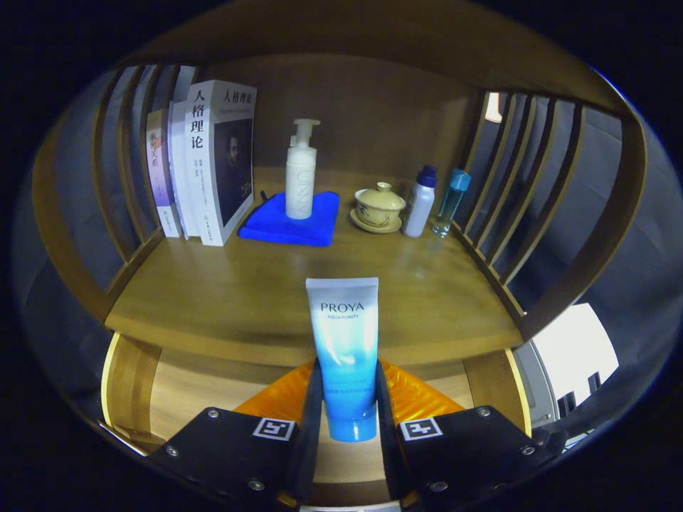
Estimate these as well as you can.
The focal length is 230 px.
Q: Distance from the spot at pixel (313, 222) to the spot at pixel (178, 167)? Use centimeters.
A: 21.3
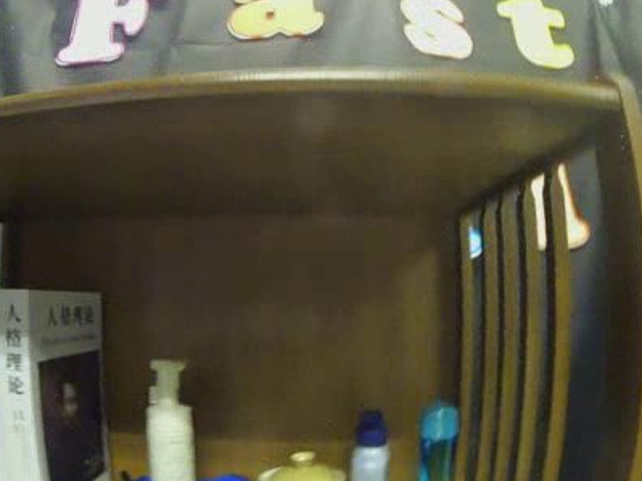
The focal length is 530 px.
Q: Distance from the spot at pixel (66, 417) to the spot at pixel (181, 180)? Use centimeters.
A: 27.8
